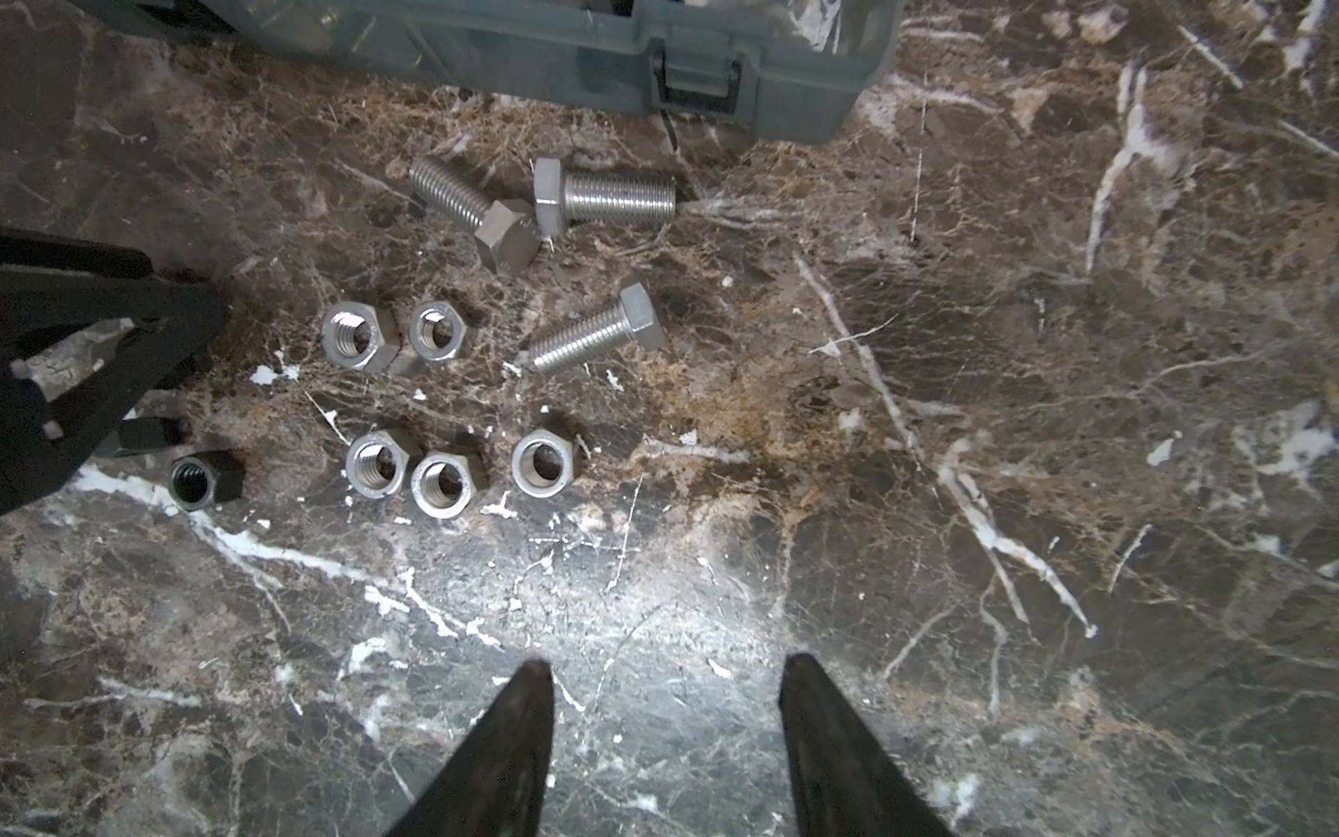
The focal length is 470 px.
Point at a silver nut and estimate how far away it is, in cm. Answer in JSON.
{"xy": [383, 457], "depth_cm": 19.2}
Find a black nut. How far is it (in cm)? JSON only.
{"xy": [206, 475], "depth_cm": 18.6}
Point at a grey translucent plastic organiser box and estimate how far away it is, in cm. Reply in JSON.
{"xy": [699, 59], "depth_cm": 13.9}
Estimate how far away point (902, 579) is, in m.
0.181
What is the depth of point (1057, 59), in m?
0.173
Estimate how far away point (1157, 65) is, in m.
0.170
